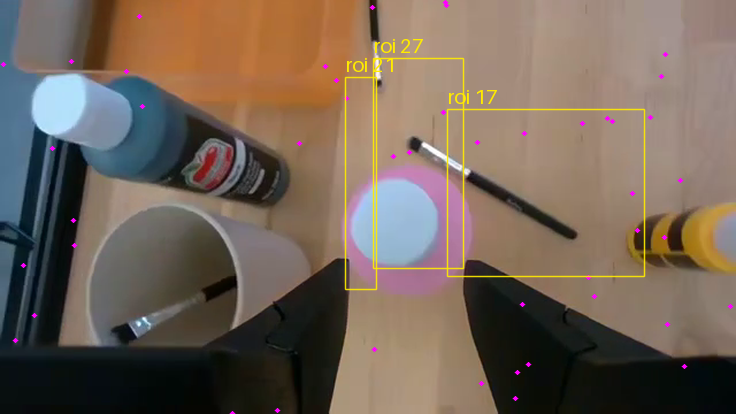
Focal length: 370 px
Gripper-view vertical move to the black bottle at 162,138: Up
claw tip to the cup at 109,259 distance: 0.16 m
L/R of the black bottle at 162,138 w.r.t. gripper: Left
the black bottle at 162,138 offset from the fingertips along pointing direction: 0.08 m
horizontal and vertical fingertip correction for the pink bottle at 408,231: Right by 0.00 m / up by 0.01 m
